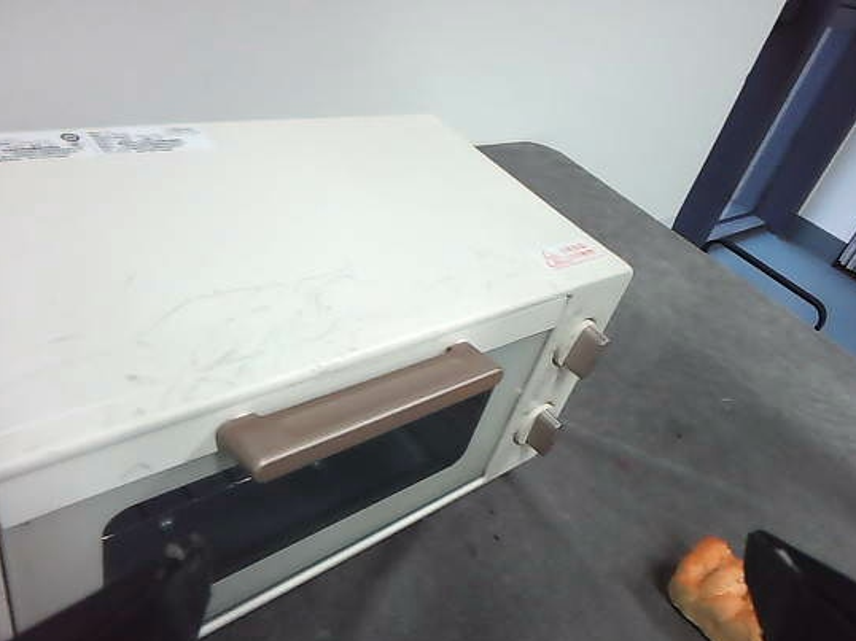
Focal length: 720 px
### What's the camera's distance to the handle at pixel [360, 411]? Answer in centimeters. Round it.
30 centimeters

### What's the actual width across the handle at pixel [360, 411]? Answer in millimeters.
25 millimeters

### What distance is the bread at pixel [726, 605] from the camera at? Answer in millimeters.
490 millimeters

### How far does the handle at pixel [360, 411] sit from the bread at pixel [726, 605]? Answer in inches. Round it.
13 inches

